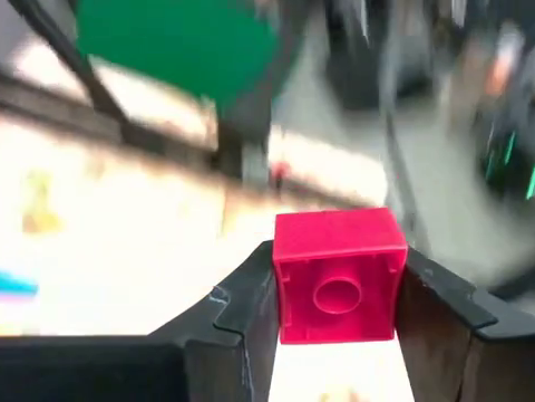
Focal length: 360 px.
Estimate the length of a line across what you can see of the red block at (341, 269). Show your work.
Real size ≈ 3.6 cm
Opposite edges: (338, 211), (345, 341)
Size in pixels = sqrt((345 - 338)^2 + (341 - 211)^2) = 130 px
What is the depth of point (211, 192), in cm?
60.5
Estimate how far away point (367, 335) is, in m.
0.10
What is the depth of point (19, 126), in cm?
50.7
